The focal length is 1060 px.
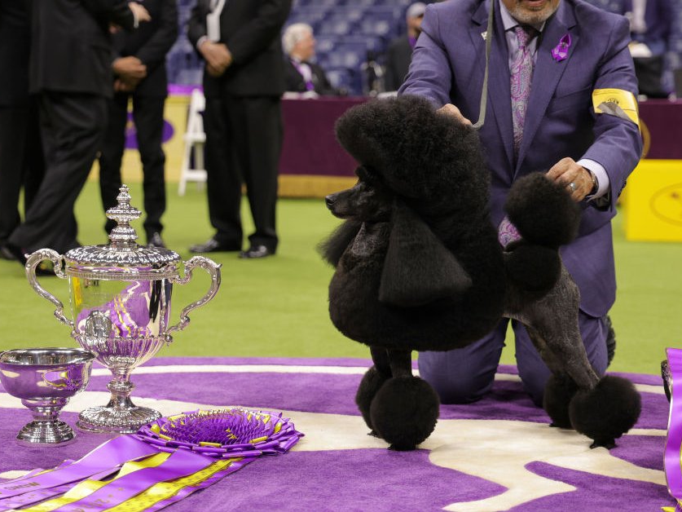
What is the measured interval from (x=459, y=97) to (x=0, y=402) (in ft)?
4.38

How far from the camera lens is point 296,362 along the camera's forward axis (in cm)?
306

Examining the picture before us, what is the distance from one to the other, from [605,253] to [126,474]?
129 centimetres

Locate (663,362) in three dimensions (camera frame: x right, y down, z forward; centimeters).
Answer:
(69, 23, 226)

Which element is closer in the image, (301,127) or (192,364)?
(192,364)

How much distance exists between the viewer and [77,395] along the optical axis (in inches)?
104

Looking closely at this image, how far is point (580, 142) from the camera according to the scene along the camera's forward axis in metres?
2.58

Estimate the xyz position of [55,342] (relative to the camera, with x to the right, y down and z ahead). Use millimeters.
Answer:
(-912, 274, 3404)

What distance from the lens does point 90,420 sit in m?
2.38

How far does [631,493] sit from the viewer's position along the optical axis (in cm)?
193

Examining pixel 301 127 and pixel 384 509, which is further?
pixel 301 127

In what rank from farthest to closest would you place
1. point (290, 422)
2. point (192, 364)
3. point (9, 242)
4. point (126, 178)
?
point (126, 178) > point (9, 242) > point (192, 364) > point (290, 422)

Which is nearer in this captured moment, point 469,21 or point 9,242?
point 469,21

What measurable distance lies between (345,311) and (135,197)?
6666mm

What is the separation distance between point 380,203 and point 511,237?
59 centimetres

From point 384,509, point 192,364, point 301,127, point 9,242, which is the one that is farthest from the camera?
point 301,127

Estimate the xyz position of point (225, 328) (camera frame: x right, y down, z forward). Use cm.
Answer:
(-40, 25, 370)

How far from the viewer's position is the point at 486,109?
254 centimetres

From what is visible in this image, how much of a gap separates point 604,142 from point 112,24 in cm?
285

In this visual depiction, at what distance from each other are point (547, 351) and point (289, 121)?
19.7 ft

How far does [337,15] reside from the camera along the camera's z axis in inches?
510

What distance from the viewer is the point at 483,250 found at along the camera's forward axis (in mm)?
2054

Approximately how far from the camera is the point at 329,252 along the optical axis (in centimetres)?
218
